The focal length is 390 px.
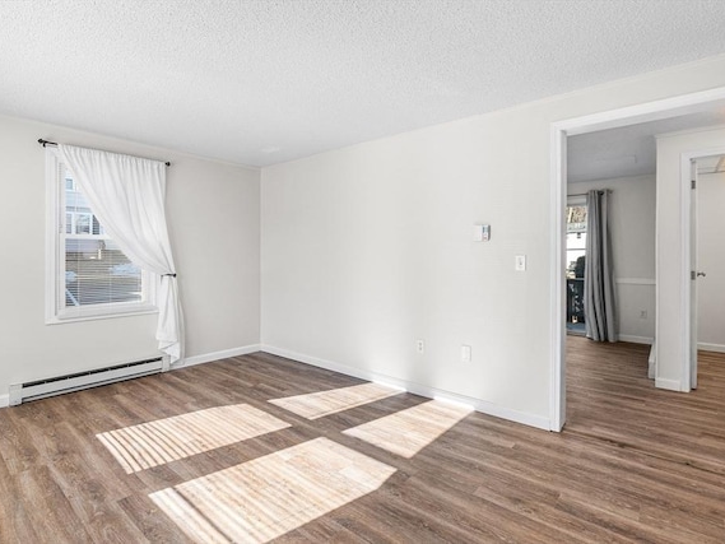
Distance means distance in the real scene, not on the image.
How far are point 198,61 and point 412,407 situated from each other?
3.03m

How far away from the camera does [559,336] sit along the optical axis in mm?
2984

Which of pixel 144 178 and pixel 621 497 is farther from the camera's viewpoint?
pixel 144 178

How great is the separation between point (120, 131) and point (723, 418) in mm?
5836

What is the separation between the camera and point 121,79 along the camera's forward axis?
2.61 metres

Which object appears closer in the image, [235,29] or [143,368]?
[235,29]

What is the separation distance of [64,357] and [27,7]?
3.06m

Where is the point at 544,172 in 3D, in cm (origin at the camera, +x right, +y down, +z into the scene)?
(136, -75, 301)

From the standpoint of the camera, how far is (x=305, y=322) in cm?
486

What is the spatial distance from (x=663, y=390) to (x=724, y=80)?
2837mm

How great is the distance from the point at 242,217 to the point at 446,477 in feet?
13.2

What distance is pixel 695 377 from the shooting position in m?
3.96

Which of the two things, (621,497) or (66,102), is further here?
(66,102)

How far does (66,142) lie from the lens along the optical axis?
12.0 feet

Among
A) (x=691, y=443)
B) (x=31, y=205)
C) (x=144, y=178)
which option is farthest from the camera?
(x=144, y=178)

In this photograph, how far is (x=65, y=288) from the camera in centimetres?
371

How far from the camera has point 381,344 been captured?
13.4ft

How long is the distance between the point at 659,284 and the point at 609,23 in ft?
9.65

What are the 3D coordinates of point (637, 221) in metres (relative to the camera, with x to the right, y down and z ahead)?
(4.16, -0.77, 6.11)

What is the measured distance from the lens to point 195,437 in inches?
111

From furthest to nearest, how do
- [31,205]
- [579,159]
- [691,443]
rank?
[579,159]
[31,205]
[691,443]

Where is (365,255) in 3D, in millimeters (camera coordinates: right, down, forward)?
(21, -176, 4210)

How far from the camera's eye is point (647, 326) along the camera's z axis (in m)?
6.07
